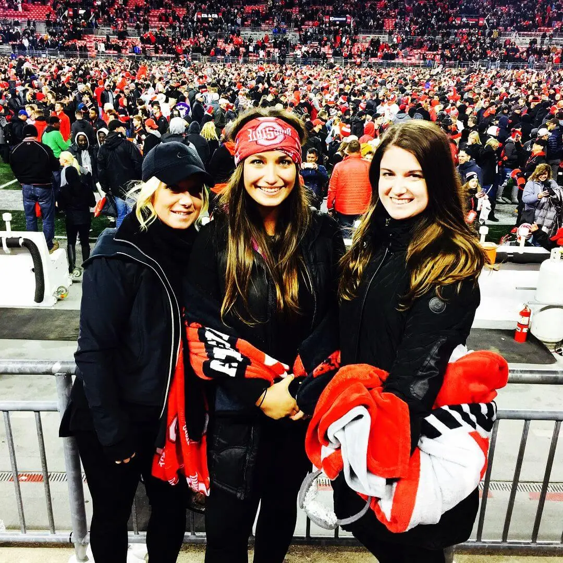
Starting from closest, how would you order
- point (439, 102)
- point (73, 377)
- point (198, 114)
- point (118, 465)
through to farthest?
point (118, 465) < point (73, 377) < point (198, 114) < point (439, 102)

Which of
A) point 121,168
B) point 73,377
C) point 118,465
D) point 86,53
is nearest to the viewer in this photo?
point 118,465

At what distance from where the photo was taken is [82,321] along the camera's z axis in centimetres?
189

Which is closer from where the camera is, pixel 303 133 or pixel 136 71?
pixel 303 133

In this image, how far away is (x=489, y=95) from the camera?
20.7m

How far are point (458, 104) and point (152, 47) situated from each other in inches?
1134

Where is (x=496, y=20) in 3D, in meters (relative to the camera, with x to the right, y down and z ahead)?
(20.10, -24.50, 51.44)

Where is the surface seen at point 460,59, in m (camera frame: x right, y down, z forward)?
(13.48, -16.73, 41.31)

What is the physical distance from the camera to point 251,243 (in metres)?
1.94

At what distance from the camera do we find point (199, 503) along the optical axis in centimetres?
221

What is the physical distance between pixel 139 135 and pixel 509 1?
56.5 metres

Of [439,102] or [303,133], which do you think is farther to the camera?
[439,102]

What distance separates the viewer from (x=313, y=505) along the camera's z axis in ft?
6.15

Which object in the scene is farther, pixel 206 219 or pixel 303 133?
pixel 206 219

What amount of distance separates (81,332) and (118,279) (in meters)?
0.24

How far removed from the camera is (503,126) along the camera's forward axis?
46.4ft

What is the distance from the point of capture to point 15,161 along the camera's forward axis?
7.13 metres

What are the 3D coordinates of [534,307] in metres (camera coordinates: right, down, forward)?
(2.51, 0.26, 5.45)

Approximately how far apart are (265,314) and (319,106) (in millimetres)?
15862

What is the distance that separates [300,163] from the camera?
1.98m

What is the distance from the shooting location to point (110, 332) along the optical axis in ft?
6.13

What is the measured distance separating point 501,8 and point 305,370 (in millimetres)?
61959

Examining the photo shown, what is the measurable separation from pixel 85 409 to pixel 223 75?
86.3 ft
